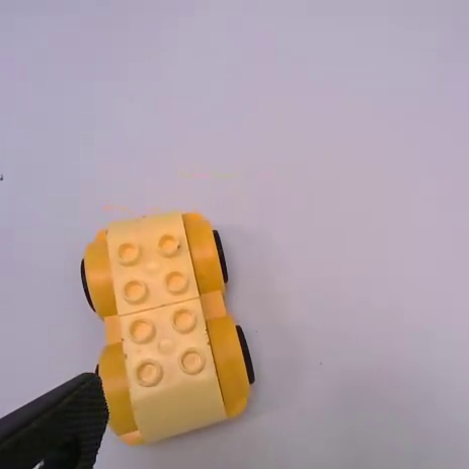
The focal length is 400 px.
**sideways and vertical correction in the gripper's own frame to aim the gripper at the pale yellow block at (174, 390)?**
It's 0.044 metres to the left and 0.038 metres down.

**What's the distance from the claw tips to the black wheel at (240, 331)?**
0.080 metres away.

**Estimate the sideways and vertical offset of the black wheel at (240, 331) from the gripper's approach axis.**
In the end effector's frame, pointing the fingers straight at the black wheel at (240, 331) calls for a shift of 0.023 metres to the left and 0.035 metres down.

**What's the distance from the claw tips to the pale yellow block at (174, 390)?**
0.070 metres away.

